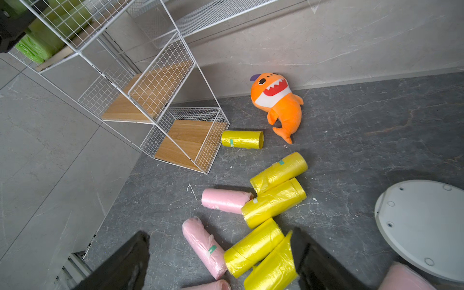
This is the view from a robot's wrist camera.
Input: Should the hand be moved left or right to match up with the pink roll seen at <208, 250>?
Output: left
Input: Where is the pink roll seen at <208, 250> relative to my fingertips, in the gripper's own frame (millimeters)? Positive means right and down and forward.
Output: -36, +274, +167
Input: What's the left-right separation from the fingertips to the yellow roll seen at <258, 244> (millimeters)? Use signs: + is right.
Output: +71
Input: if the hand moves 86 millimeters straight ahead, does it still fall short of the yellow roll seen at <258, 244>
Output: yes
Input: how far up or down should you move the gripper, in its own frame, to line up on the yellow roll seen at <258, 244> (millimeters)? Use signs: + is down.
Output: +232
